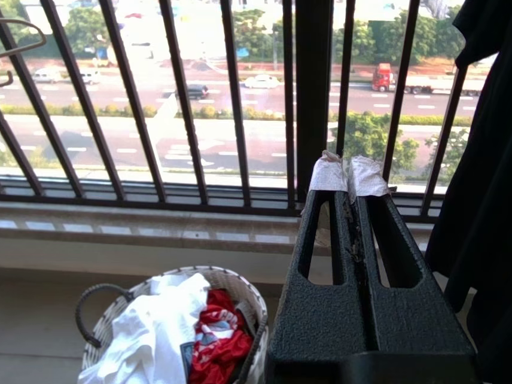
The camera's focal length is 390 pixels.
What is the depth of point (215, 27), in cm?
88.7
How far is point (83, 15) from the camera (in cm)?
88.0
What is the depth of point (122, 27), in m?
0.883
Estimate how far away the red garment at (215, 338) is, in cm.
84.3
